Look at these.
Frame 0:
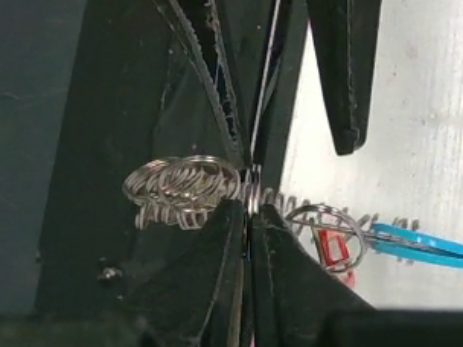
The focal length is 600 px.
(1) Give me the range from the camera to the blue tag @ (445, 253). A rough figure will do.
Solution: 352 millimeters
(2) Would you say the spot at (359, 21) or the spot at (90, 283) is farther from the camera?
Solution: The spot at (90, 283)
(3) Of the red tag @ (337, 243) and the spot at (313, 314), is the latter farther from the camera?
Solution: No
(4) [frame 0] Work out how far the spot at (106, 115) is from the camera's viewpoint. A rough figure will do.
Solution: 411 millimeters
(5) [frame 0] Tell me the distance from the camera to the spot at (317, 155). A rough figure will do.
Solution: 376 millimeters
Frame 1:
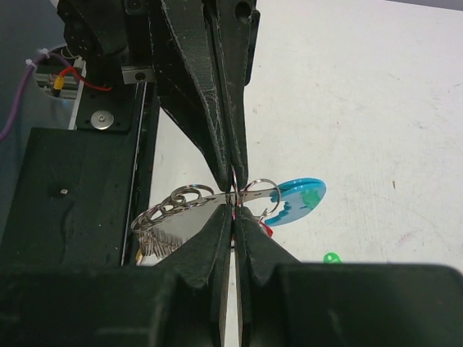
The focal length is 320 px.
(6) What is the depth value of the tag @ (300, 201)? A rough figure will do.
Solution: 193 millimeters
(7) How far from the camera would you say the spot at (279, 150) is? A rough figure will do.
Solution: 462 millimeters
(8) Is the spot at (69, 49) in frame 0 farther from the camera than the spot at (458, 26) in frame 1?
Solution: No
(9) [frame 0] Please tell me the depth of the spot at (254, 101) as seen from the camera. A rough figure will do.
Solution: 388 millimeters
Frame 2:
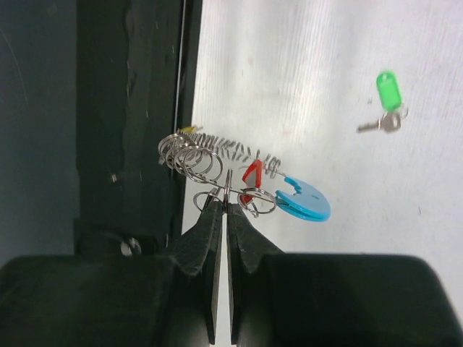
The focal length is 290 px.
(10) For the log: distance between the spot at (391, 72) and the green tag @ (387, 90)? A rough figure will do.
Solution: 22 millimeters
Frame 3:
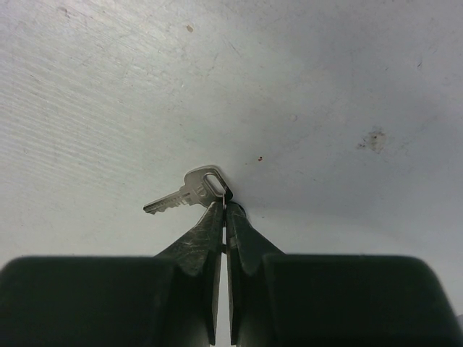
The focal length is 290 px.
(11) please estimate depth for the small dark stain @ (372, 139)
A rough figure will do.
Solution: 127 millimeters
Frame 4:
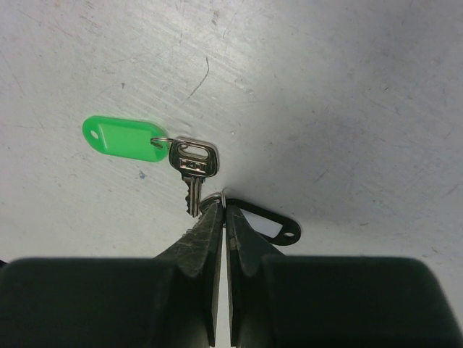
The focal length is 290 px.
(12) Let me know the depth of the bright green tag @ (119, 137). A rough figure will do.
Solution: 147 millimeters
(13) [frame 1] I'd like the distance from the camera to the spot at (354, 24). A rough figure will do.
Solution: 582 millimeters
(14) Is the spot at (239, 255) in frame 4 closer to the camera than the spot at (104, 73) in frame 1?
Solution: Yes
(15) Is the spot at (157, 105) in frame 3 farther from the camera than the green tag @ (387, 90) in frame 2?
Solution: No
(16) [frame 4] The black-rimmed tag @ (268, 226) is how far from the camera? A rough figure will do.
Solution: 160 millimeters
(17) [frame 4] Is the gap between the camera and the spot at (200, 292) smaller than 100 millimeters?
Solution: Yes
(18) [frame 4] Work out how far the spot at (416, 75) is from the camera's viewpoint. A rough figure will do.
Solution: 97 millimeters
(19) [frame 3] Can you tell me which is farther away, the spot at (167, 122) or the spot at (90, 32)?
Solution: The spot at (167, 122)
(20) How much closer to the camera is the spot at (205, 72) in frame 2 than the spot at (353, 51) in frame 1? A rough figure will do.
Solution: 192 millimeters
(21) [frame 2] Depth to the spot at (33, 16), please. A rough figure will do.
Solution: 366 millimeters
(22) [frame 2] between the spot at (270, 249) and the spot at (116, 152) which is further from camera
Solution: The spot at (116, 152)
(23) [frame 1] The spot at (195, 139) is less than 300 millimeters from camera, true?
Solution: Yes
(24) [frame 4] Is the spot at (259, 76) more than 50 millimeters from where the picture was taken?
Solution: Yes
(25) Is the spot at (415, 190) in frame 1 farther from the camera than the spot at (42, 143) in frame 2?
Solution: Yes
